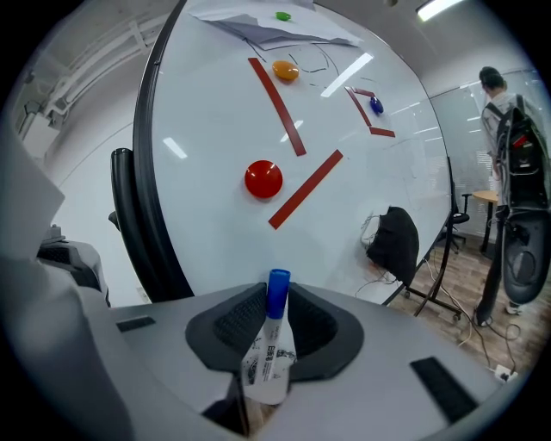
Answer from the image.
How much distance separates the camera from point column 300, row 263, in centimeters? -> 12.4
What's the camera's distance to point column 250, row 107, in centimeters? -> 9.5
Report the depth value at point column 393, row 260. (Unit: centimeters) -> 10.2
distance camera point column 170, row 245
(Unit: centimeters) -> 8.8
